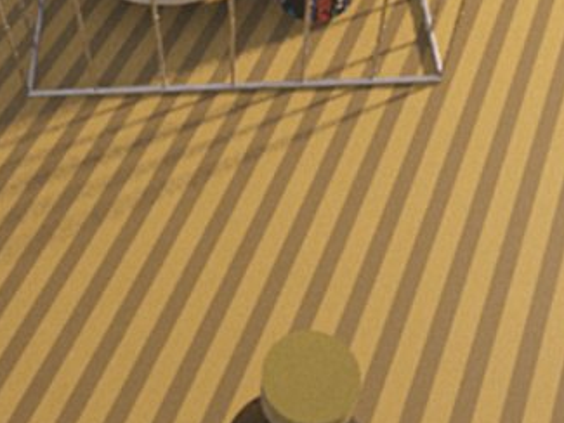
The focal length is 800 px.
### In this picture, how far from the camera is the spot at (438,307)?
Approx. 513 millimetres.

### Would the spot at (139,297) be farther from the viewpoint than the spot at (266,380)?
Yes.

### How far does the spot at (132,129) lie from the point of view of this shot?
Approx. 581 millimetres.

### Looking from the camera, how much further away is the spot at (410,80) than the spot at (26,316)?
Approx. 110 millimetres.

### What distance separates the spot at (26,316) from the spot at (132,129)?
Approx. 162 millimetres.

